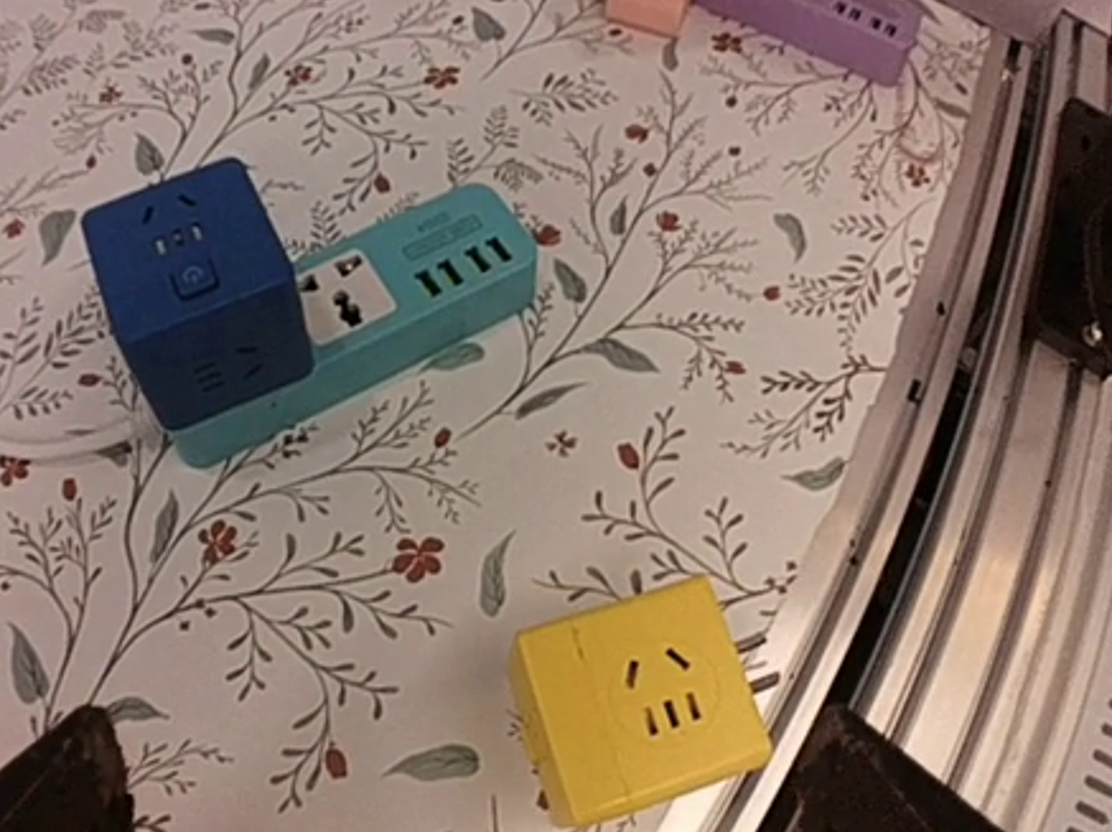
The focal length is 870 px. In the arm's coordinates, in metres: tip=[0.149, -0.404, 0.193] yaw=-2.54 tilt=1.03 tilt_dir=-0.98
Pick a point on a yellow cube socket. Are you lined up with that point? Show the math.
Yellow cube socket: at (634, 698)
Going straight down, the gripper lands at: (456, 816)
Offset right in the picture ≈ 0.048 m
Offset up in the picture ≈ 0.029 m
Picture right, in the arm's axes = (cos(yaw), sin(yaw)) = (cos(-2.54), sin(-2.54)) = (-0.824, -0.566)
Picture up, in the arm's axes = (-sin(yaw), cos(yaw)) = (0.566, -0.824)
Move = offset right × picture right + offset up × picture up = 0.048 × (-0.824, -0.566) + 0.029 × (0.566, -0.824) = (-0.023, -0.051) m
Target = tip + move = (0.149, -0.404) + (-0.023, -0.051) = (0.126, -0.455) m
Distance to move = √((-0.023)² + (-0.051)²) = 0.056 m
Lined up (within 0.02 m)? 0.056 ≥ 0.02, so no
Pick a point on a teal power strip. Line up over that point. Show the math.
Teal power strip: at (403, 291)
Going straight down, the gripper lands at: (456, 816)
Offset right in the picture ≈ -0.021 m
Offset up in the picture ≈ 0.184 m
Picture right, in the arm's axes = (cos(yaw), sin(yaw)) = (cos(-2.54), sin(-2.54)) = (-0.824, -0.566)
Picture up, in the arm's axes = (-sin(yaw), cos(yaw)) = (0.566, -0.824)
Move = offset right × picture right + offset up × picture up = -0.021 × (-0.824, -0.566) + 0.184 × (0.566, -0.824) = (0.121, -0.140) m
Target = tip + move = (0.149, -0.404) + (0.121, -0.140) = (0.270, -0.544) m
Distance to move = √(0.121² + (-0.140)²) = 0.185 m
Lined up before the move (within 0.02 m)? 0.185 ≥ 0.02, so no
